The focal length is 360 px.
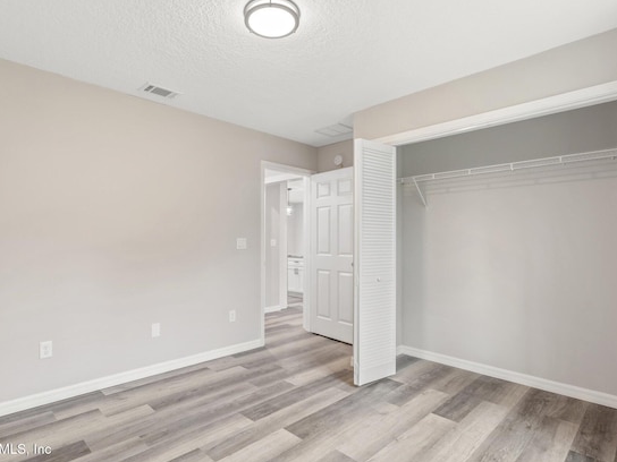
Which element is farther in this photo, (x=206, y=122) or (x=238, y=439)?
(x=206, y=122)

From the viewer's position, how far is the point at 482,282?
143 inches

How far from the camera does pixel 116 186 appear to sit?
10.4 feet

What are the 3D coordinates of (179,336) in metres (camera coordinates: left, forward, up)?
(1.32, 3.58, -1.08)

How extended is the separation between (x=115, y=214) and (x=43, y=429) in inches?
67.3

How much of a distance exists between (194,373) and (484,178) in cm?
345

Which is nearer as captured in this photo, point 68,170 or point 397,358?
point 68,170

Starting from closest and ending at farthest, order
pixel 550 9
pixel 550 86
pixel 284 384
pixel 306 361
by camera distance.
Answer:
pixel 550 9
pixel 550 86
pixel 284 384
pixel 306 361

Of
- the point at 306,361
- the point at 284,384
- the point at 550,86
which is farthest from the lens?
the point at 306,361

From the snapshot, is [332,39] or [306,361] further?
[306,361]

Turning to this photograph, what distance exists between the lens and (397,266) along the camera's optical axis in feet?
13.8

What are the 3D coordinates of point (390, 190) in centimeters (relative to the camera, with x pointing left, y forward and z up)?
(-80, 355, 40)

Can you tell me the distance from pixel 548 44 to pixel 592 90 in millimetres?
434

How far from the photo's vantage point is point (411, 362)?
3.90 metres

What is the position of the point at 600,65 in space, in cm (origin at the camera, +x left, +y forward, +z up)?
(-189, 242, 108)

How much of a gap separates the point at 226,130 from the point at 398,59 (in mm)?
2098

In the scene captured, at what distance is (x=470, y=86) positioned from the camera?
2982 millimetres

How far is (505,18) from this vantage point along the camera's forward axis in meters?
2.24

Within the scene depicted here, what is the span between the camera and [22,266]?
2625 millimetres

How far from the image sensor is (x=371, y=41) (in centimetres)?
245

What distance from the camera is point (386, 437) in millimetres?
2422

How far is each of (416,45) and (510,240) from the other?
6.64ft

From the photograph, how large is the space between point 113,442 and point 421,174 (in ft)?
12.2
